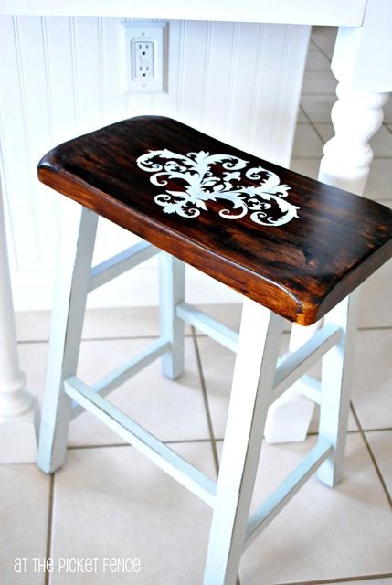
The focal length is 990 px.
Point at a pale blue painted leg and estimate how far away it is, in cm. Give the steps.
Location: (66, 332)
Opposite edges: (47, 471), (80, 207)
Apparent size = sqrt((80 - 47)^2 + (471 - 207)^2) = 266 px
Real size: about 41.5 cm
Distance from the camera = focal length * real size / apparent size = 990 * 41.5 / 266 = 154.5 cm
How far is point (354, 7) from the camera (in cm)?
134.0
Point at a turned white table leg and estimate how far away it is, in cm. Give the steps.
Location: (344, 176)
Opposite edges: (281, 440), (364, 91)
Apparent size = sqrt((364 - 281)^2 + (440 - 91)^2) = 359 px
Real size: about 53.5 cm
Distance from the camera = focal length * real size / apparent size = 990 * 53.5 / 359 = 147.5 cm
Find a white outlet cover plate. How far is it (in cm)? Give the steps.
Location: (159, 55)
Opposite edges: (145, 21), (147, 92)
Apparent size = sqrt((147 - 145)^2 + (92 - 21)^2) = 71 px
Real size: about 12.3 cm
Distance from the camera = focal length * real size / apparent size = 990 * 12.3 / 71 = 171.5 cm
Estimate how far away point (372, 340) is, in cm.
207.3
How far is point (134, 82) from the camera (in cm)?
175.4
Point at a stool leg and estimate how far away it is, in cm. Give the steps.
Location: (242, 439)
Opposite edges: (217, 584), (261, 307)
Apparent size = sqrt((261 - 217)^2 + (584 - 307)^2) = 280 px
Real size: about 38.3 cm
Distance from the camera = focal length * real size / apparent size = 990 * 38.3 / 280 = 135.4 cm
